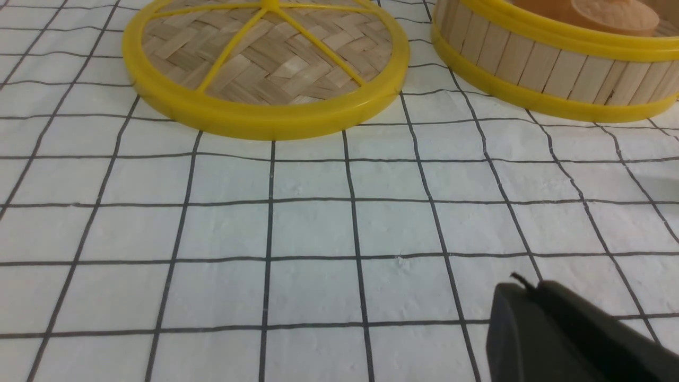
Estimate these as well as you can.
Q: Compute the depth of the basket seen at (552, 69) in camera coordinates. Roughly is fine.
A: 34 cm
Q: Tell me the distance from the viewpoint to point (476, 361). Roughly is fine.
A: 22 cm
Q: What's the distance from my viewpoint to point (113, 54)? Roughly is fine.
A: 37 cm
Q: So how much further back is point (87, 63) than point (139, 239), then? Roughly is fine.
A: 11 cm
